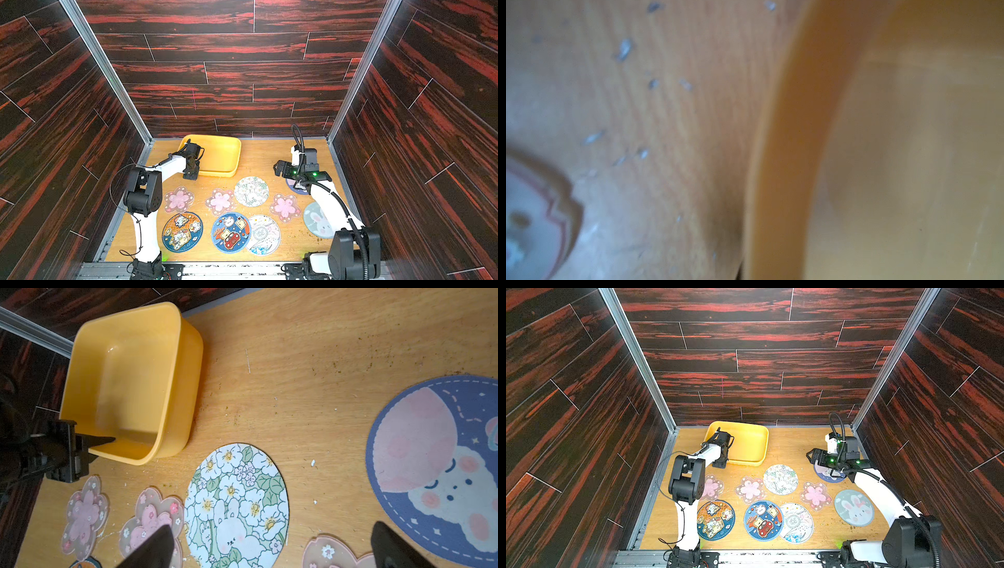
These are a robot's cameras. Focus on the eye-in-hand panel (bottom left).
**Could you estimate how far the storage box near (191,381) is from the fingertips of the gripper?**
Measured at the fingertips, my distance to the storage box near (191,381) is 0.290 m.

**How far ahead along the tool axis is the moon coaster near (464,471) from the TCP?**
The approach depth from the fingertips to the moon coaster near (464,471) is about 0.099 m.

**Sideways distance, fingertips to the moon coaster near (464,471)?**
Relative to the jaws, the side-to-side position of the moon coaster near (464,471) is 0.199 m right.

